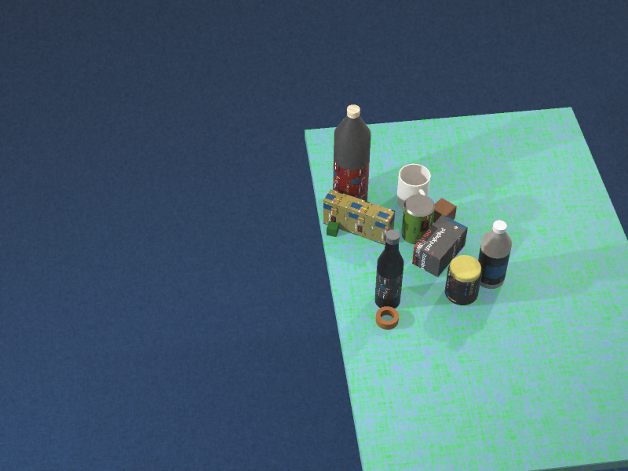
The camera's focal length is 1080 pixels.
depth of the box @ x=358, y=216
Give it in meters. Answer: Its depth is about 2.61 m.
What distance separates the block @ x=332, y=228 from the camera? Give it in meters. Answer: I'd estimate 2.65 m.
Tell me the distance from the viewpoint to the bottle @ x=389, y=272. Give it in meters. Answer: Estimated at 2.41 m.
Point x=450, y=242 — depth? Give it in meters. Answer: That's 2.57 m.
Let me know the depth of point x=104, y=428. Give it in meters. Answer: Estimated at 3.20 m.
hey which is further back, point x=320, y=249 or point x=363, y=156 Answer: The farther one is point x=320, y=249.
Estimate the camera's range to point x=418, y=231. Give it in meters. Answer: The depth is 2.60 m.
